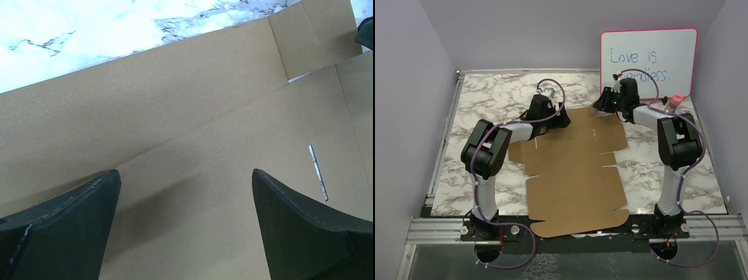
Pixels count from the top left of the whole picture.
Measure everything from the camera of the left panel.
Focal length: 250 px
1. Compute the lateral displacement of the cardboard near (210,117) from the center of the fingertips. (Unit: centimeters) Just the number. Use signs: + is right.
1.7
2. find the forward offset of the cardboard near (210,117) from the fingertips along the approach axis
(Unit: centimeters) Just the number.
5.2
